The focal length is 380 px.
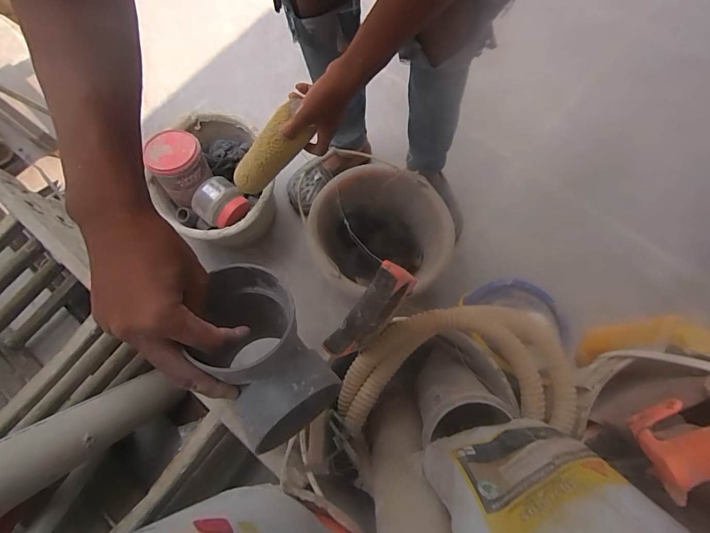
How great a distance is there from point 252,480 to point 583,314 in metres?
0.812

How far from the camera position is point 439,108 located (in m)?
0.681

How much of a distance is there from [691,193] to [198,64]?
4.544ft

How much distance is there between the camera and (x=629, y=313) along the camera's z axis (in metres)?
0.887

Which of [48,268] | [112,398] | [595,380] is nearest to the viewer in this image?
[595,380]

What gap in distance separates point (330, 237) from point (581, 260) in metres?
0.661

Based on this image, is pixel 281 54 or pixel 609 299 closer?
pixel 609 299

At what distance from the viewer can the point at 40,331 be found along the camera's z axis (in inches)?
33.14

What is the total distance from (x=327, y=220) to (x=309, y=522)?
49.1 centimetres

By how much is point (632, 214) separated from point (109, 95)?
115.5 centimetres

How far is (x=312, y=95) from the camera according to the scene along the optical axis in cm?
49.5

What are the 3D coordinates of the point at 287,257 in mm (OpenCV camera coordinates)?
(-165, -22, 929)

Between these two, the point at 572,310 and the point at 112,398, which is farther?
the point at 572,310

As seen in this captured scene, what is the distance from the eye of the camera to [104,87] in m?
0.283

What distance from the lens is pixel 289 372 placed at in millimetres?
316

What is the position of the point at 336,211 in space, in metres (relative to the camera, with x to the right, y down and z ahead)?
(-0.037, -0.109, 0.758)

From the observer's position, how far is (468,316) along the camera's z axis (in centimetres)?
51.0

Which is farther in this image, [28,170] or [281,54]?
[281,54]

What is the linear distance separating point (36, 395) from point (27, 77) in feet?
3.248

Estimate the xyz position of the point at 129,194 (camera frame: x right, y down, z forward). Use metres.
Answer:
(-0.163, -0.052, 0.276)

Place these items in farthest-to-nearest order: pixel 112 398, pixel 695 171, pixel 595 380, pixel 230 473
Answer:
pixel 695 171 > pixel 230 473 > pixel 112 398 > pixel 595 380

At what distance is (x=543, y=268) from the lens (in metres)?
0.964

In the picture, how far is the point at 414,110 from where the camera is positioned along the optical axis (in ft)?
2.436
